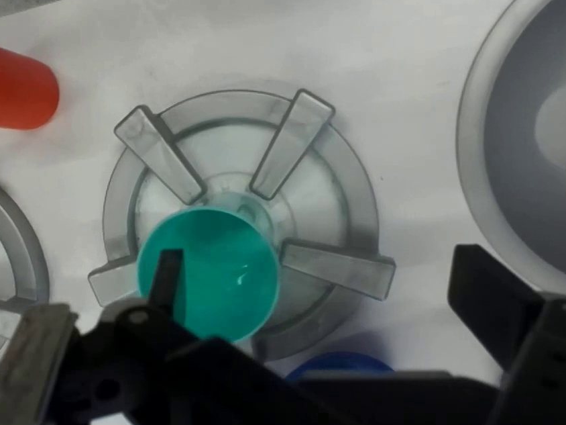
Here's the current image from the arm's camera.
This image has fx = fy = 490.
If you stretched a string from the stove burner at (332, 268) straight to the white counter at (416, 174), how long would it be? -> 6.0 cm
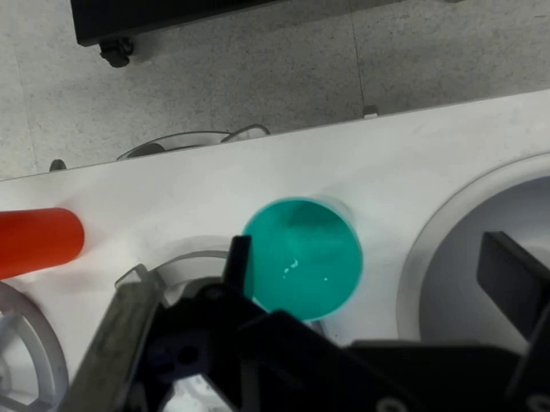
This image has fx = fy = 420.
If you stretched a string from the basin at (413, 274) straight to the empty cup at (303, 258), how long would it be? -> 5.9 cm
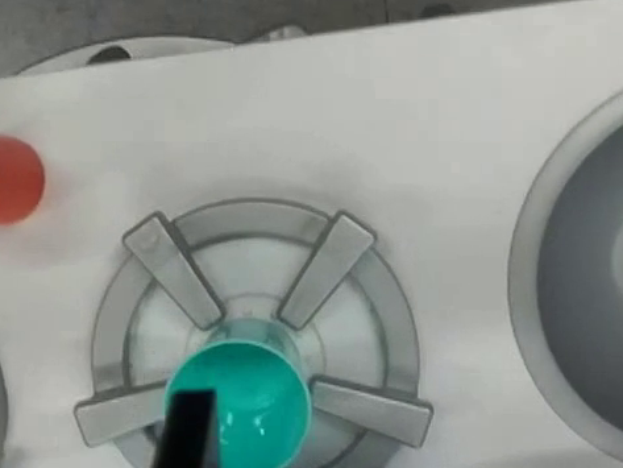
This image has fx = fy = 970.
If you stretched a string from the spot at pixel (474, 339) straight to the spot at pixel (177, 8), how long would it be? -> 55.3 cm
